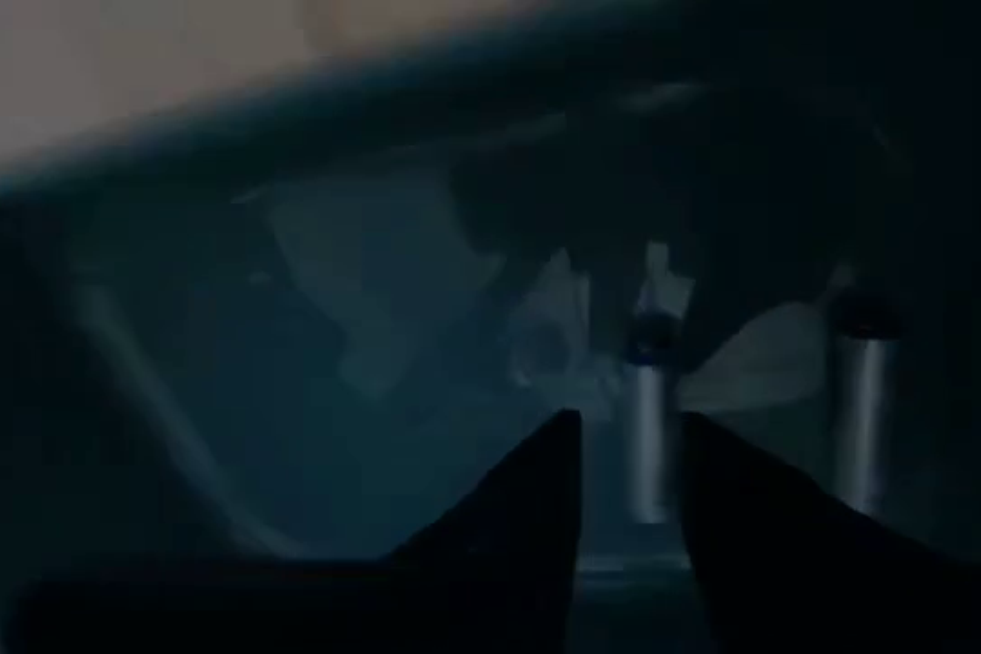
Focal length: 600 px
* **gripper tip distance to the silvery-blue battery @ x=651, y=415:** 14 millimeters
